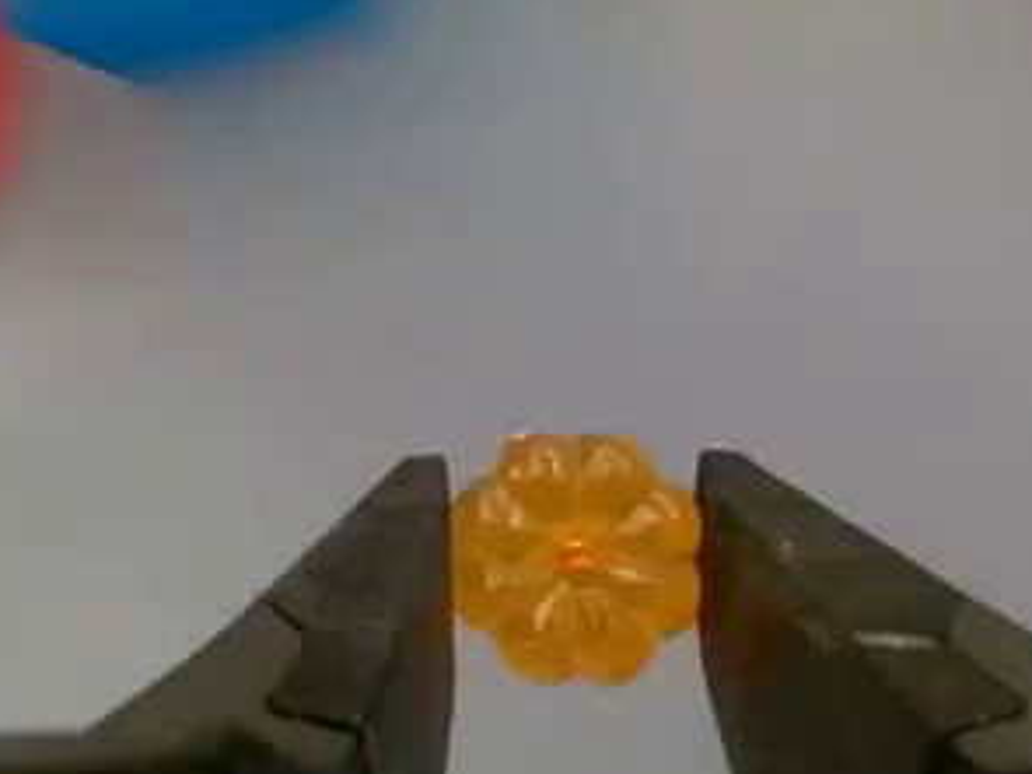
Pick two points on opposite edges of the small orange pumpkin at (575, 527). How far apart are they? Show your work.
Physical size ≈ 2.1 cm
Endpoints: (575, 436), (575, 681)
Size in pixels = 681 − 436 = 245 px
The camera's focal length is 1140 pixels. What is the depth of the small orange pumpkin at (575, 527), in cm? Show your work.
Depth = focal length × physical size / size in pixels = 1140 × 2.1 / 245 = 9.8 cm
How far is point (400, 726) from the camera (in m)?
0.062
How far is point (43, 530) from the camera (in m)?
0.366
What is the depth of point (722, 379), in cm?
26.5
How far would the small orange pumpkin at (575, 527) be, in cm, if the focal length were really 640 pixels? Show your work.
Depth = focal length × physical size / size in pixels = 640 × 2.1 / 245 = 5.5 cm
